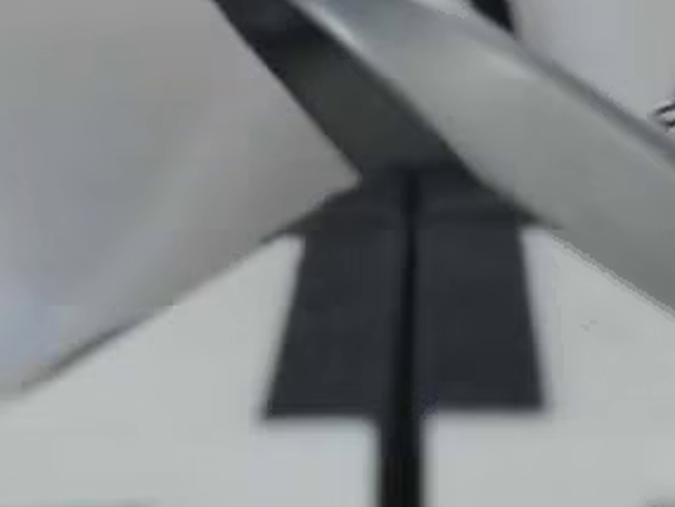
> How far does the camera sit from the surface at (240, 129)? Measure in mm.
850 mm
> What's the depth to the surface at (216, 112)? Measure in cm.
84.9 cm
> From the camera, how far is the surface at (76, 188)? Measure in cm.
88.8 cm
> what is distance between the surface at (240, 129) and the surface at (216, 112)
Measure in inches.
0.6 in
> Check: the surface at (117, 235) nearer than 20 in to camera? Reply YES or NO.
NO
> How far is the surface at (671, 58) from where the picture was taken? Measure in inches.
24.9 in
